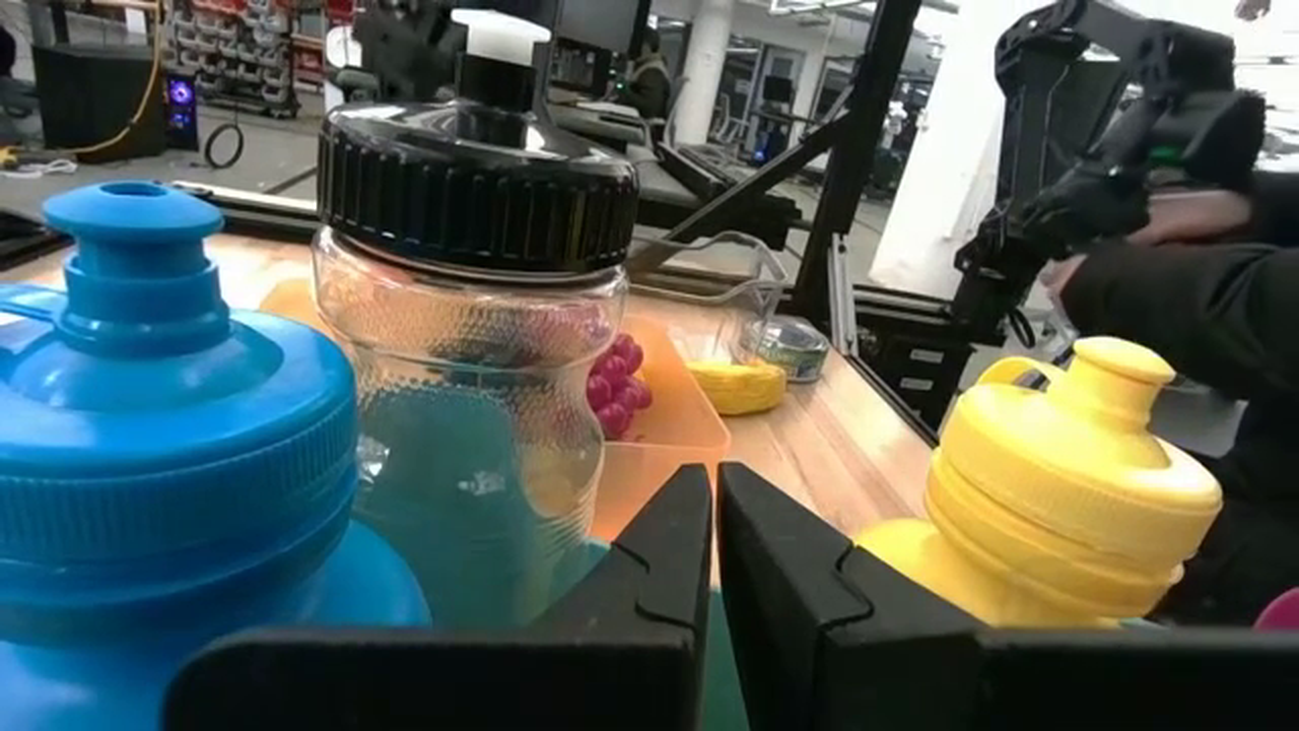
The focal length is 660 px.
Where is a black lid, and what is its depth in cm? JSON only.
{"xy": [461, 185], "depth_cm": 11.8}
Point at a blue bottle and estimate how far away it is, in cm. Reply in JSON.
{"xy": [183, 539], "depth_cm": 7.7}
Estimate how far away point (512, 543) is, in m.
0.158
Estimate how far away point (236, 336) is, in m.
0.089
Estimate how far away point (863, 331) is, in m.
0.814
